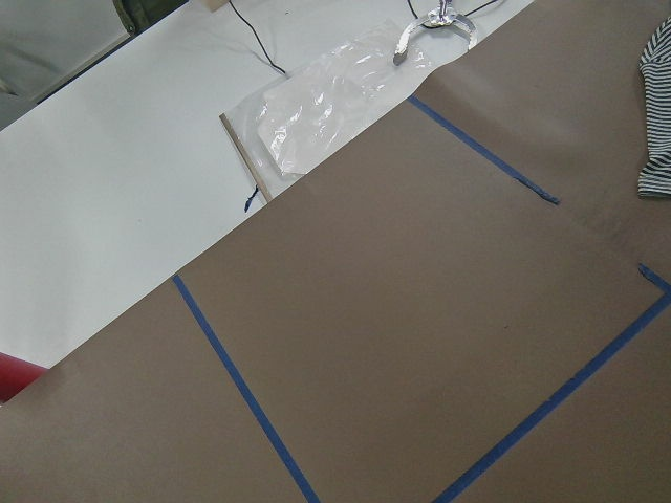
I'm wondering how far the surface at [130, 61] is from the surface at [296, 28].
[1] 76.6cm [2] 37.3cm
2
Tell me the distance between the surface at [647, 296] and the surface at [1, 140].
[1] 118.5cm [2] 55.2cm
1
Which is the more distant of the surface at [647, 296] and the surface at [483, 202]?
[1] the surface at [483, 202] [2] the surface at [647, 296]
1
